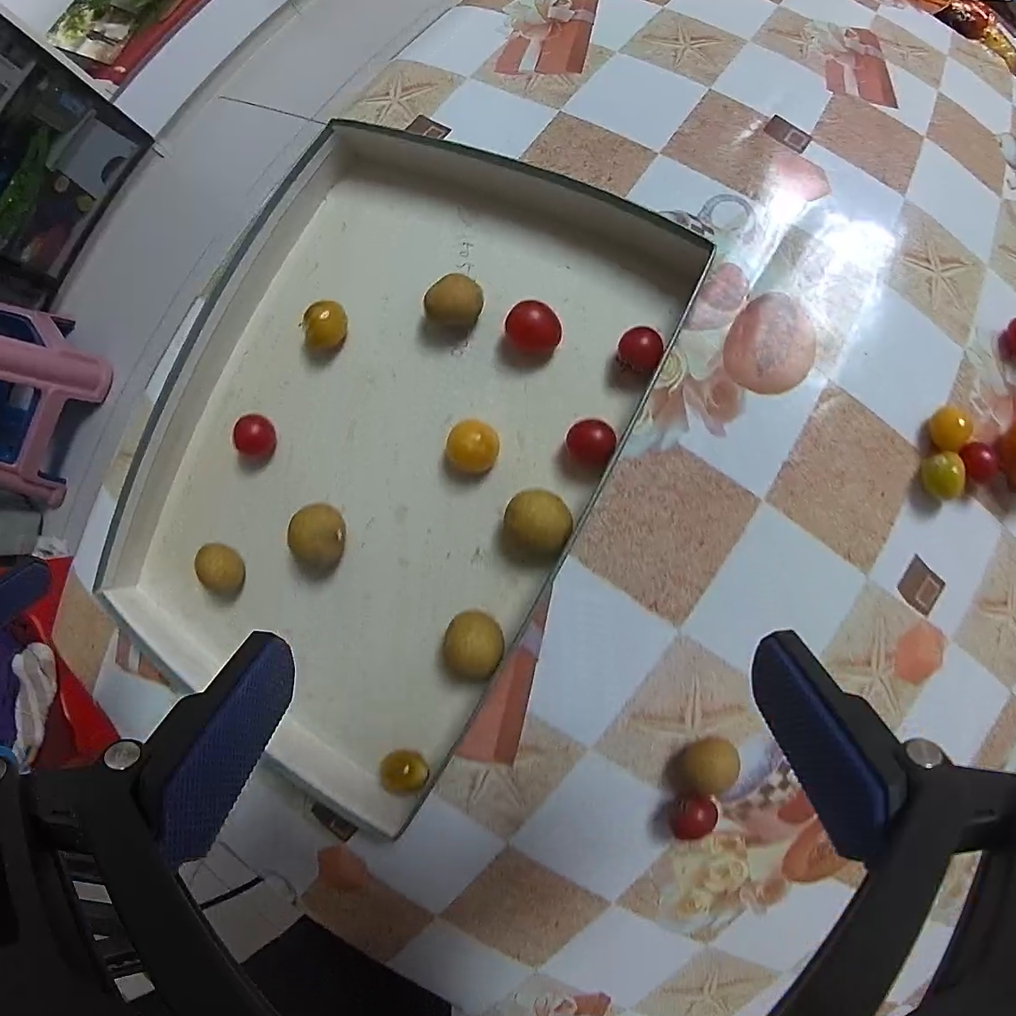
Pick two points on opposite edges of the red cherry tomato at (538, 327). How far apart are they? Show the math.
True span ≈ 2.3 cm
Endpoints: (505, 327), (561, 327)
Apparent span = 561 − 505 = 56 px
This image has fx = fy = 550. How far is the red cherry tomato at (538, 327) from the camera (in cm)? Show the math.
Depth = focal length × true span ÷ apparent span = 550 × 2.3 ÷ 56 = 22.6 cm
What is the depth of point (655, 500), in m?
0.227
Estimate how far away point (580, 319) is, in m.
0.235
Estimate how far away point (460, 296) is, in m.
0.221
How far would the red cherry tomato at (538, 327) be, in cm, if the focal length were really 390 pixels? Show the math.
Depth = focal length × true span ÷ apparent span = 390 × 2.3 ÷ 56 = 16.0 cm
